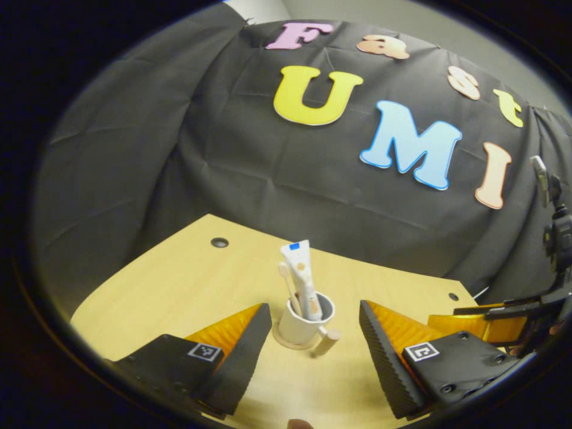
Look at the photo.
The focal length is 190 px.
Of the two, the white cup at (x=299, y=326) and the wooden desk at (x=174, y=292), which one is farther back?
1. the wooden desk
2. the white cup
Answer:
1
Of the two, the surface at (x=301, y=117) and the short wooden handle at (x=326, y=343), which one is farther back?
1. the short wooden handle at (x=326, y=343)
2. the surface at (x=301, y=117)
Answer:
2
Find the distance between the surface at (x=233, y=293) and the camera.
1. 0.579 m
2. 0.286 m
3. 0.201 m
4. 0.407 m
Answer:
4
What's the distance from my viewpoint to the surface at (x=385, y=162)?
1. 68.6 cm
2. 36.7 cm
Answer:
1
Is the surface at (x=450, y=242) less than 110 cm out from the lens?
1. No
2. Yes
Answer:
2
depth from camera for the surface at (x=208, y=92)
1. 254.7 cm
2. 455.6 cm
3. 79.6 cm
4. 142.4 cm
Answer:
3
